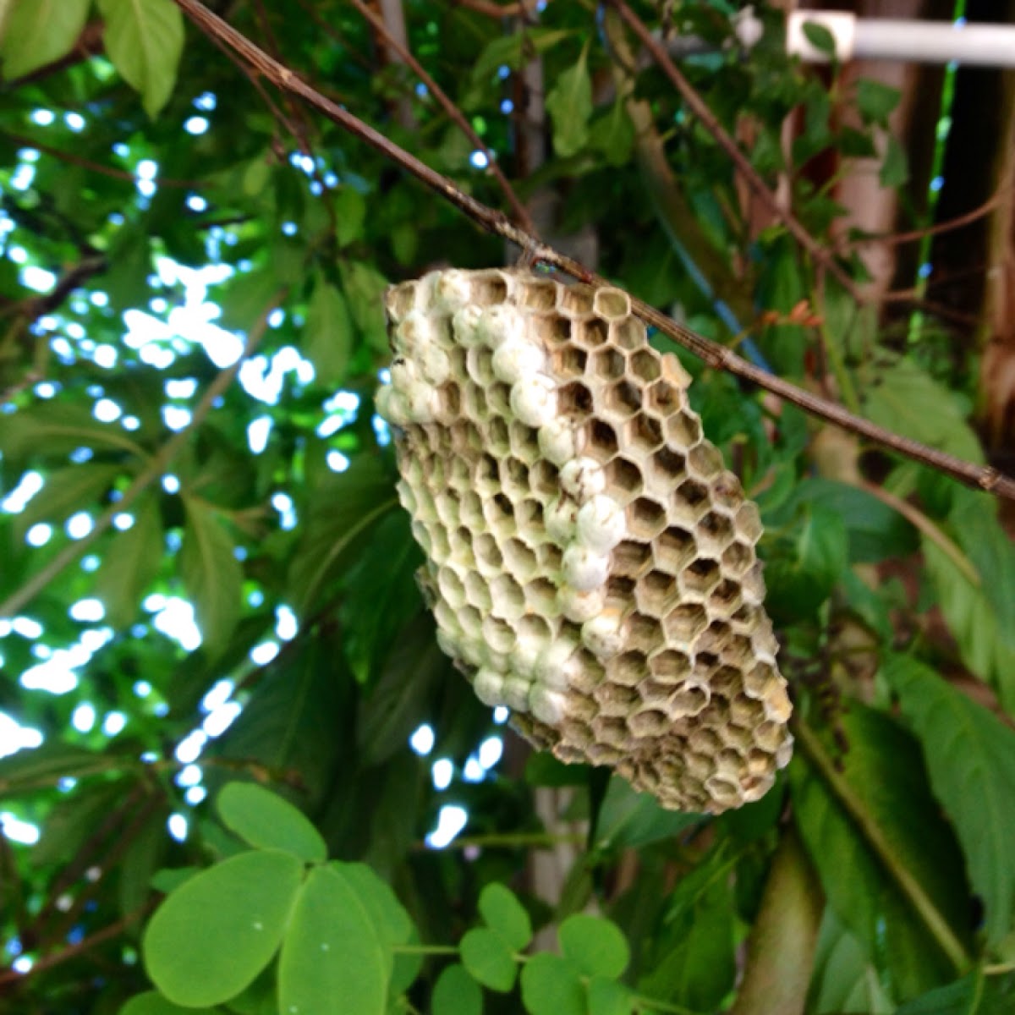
How wide is the large green leaf at x=905, y=841, so I know how far to open the claw? (in centimeters) Use a full sentence.

Measured across, the large green leaf at x=905, y=841 comes to 4.4 cm.

Between the small green leaf at x=210, y=574 and the large green leaf at x=905, y=841, which is nearer the lens? Use a full sentence.

Between the large green leaf at x=905, y=841 and the small green leaf at x=210, y=574, the one closer to the camera is the large green leaf.

What's the small green leaf at x=210, y=574's width? (in centimeters) Use a full sentence.

To grasp the small green leaf at x=210, y=574, the gripper must open about 2.4 cm.

